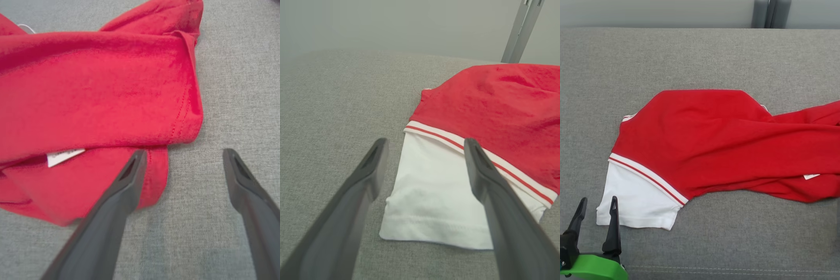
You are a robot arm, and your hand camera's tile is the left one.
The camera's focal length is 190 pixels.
How far off is the garment at x=65, y=96 from whoever took this picture? Roughly is fine.
144 mm.
Point x=25, y=106 or point x=165, y=171: which one is nearer the camera?
Point x=165, y=171.
Point x=92, y=232 — depth? Roughly is fine.
67 mm.
How far from the camera would you say point x=239, y=95 is? Roughly is fine.
143 mm.
Report the depth value at point x=2, y=74. Roughly is fine.
164 mm.
Point x=24, y=108 — depth? Roughly is fine.
149 mm.
